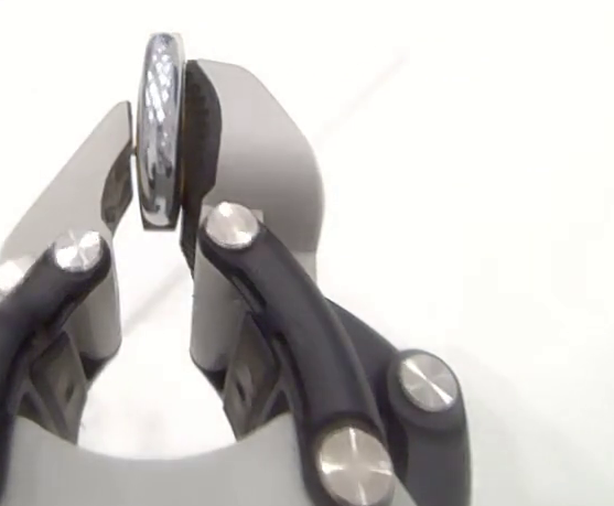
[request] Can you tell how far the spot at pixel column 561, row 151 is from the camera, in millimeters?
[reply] ~306 mm
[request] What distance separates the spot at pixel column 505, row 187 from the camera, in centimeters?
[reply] ~30.2 cm
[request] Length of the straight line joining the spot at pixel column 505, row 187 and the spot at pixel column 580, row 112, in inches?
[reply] ~2.5 in
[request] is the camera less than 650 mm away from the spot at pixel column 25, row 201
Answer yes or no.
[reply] yes
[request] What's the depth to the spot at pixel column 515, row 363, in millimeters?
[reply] ~269 mm
